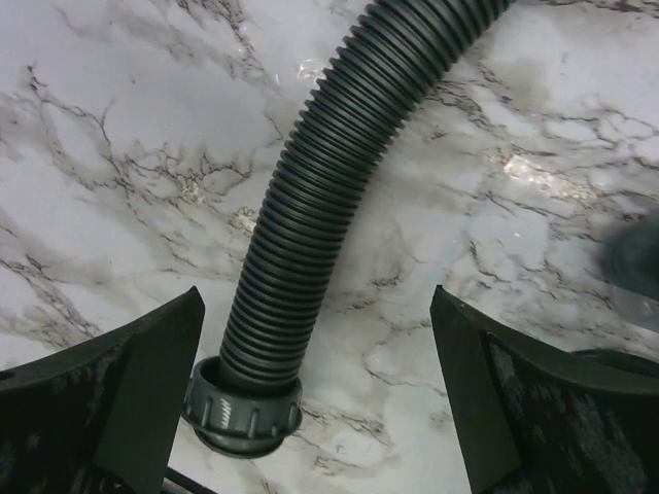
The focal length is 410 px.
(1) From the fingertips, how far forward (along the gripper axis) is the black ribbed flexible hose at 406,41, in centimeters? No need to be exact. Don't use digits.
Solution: nine centimetres
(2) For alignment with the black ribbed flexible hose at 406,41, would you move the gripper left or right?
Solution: right
